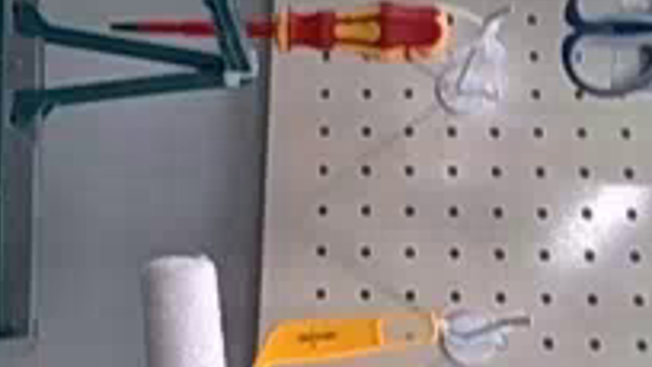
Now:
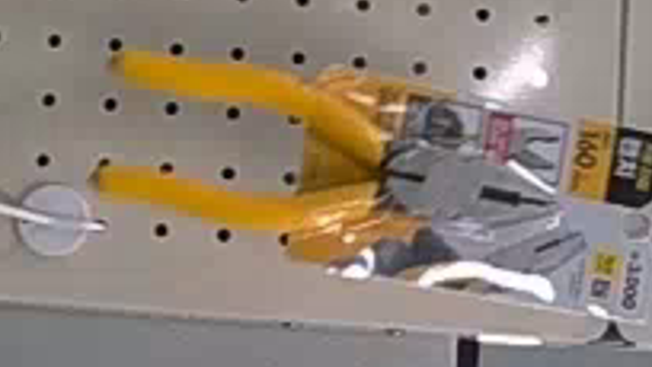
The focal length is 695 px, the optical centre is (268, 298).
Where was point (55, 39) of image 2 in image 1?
out of view
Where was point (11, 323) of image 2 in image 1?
out of view
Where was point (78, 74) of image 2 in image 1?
out of view
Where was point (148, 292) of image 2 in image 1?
out of view
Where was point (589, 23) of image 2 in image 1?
out of view
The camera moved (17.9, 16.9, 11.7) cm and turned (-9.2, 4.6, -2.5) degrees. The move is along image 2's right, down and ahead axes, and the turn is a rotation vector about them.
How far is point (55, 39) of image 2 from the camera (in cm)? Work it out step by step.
In image 1: out of view, so can't triangulate
Depth by eye ~ 33.0 cm
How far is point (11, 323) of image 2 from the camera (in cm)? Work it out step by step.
In image 1: out of view, so can't triangulate
Depth by eye ~ 33.9 cm
